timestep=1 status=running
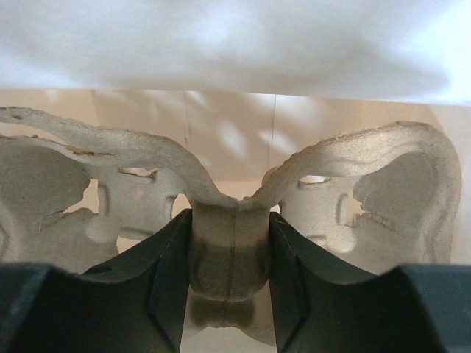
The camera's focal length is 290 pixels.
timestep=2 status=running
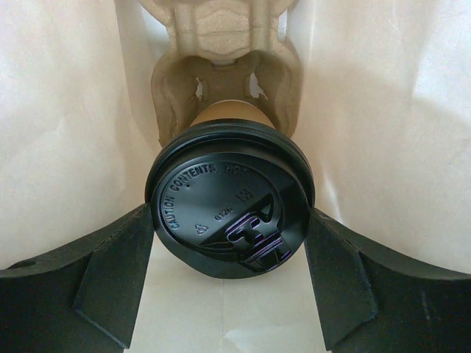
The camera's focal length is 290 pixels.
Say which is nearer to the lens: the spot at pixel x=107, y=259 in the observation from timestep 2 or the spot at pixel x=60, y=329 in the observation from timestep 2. The spot at pixel x=60, y=329 in the observation from timestep 2.
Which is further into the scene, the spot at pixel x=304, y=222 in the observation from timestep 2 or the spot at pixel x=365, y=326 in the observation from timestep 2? The spot at pixel x=304, y=222 in the observation from timestep 2.
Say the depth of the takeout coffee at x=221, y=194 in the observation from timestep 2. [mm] About 134 mm.
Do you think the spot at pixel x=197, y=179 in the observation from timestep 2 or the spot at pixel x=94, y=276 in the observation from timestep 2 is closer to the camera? The spot at pixel x=94, y=276 in the observation from timestep 2.
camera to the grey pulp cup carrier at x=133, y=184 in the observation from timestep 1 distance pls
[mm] About 138 mm.
